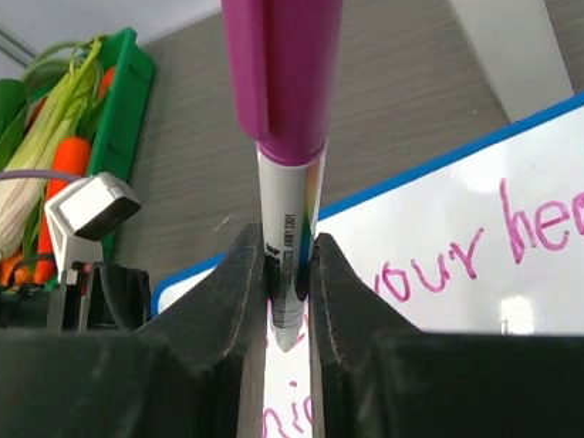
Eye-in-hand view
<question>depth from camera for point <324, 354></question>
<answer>0.073 m</answer>
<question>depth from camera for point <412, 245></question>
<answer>0.275 m</answer>
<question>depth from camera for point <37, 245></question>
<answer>0.600 m</answer>
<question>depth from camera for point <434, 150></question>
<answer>0.447 m</answer>
